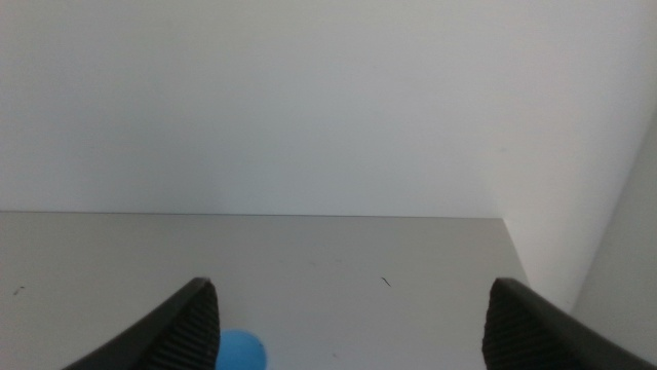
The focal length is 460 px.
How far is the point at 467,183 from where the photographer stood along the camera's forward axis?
1.983 ft

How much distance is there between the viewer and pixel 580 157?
575 mm

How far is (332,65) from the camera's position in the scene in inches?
20.38

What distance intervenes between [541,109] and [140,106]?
47.2 cm

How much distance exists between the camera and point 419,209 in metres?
0.634

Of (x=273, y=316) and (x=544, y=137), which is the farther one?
(x=544, y=137)

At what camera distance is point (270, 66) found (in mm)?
521

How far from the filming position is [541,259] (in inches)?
26.68

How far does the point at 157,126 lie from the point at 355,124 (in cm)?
24.4

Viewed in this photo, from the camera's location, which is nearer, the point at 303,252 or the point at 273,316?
the point at 273,316

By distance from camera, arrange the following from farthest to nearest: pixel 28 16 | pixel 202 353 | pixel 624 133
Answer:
1. pixel 624 133
2. pixel 28 16
3. pixel 202 353

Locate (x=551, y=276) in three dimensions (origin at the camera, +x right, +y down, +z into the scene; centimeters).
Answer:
(34.4, 13.4, 69.6)

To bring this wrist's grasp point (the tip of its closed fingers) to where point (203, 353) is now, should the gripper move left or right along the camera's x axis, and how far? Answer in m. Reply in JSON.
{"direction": "left", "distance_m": 0.034}

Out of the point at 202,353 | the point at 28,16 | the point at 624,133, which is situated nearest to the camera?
the point at 202,353

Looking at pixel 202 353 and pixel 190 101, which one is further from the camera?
pixel 190 101

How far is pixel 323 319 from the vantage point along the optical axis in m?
0.510

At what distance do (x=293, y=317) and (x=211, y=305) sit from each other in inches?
16.47

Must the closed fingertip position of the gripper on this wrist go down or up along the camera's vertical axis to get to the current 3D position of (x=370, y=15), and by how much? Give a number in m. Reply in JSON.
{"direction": "up", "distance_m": 0.211}

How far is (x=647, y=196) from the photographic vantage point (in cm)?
55.7

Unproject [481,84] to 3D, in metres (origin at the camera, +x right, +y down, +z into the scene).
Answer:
(0.181, -0.115, 0.524)

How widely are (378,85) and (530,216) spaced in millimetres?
287

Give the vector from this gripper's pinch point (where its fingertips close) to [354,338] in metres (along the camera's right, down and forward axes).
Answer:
(0.027, 0.127, 0.371)

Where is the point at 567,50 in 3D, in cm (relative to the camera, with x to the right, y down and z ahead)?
(26.3, -14.6, 50.0)

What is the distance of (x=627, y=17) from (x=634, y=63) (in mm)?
54

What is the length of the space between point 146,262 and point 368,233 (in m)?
0.287

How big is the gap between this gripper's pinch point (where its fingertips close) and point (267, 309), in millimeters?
423

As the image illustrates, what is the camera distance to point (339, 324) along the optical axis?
0.505 metres
